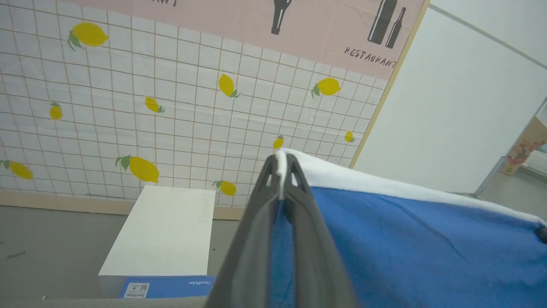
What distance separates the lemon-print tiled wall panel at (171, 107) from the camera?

539 mm.

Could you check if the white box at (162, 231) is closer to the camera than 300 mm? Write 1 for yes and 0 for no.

0

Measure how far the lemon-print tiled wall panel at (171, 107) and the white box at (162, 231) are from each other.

320 mm.

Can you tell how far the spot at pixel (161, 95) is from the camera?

519 mm.

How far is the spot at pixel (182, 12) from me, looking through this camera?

444 mm.

